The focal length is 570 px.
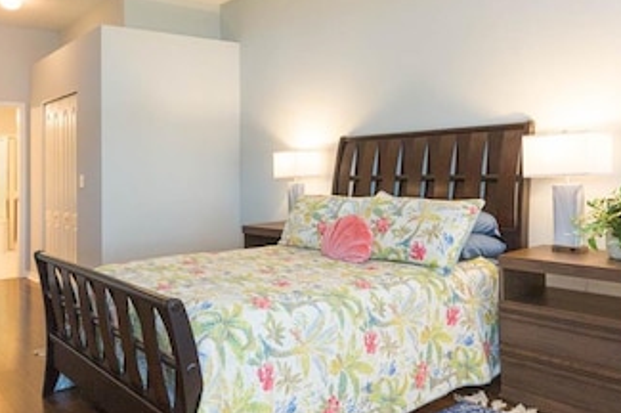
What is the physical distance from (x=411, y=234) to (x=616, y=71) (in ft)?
4.52

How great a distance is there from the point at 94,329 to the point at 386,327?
1.35 meters

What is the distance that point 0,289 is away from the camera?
19.4 feet

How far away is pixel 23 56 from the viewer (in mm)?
6352

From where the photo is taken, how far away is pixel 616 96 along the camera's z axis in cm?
309

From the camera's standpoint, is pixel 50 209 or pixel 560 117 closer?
pixel 560 117

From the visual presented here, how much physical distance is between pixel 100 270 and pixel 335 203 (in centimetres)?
154

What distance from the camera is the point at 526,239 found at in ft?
11.5

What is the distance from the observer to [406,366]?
2735 mm

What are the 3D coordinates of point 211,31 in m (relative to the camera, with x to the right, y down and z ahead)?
(-1.06, -1.86, 5.86)

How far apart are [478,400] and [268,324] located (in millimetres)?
1386

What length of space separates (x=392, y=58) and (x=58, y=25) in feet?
14.1

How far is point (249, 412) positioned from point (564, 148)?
1990 mm

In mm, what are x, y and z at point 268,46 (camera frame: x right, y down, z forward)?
(-404, -1513, 5259)

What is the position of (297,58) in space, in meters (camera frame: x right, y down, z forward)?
(-0.13, -1.32, 4.96)

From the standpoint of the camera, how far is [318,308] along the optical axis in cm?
240

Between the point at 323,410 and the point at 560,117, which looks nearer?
the point at 323,410

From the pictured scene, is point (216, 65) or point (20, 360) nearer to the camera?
point (20, 360)

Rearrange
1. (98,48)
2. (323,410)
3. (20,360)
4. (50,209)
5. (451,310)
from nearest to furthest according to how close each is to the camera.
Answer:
(323,410), (451,310), (20,360), (98,48), (50,209)

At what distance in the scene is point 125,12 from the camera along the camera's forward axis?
5.21 metres

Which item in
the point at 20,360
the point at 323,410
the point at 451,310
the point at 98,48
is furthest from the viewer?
the point at 98,48

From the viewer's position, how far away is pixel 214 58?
17.8 feet

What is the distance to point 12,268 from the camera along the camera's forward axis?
707 cm
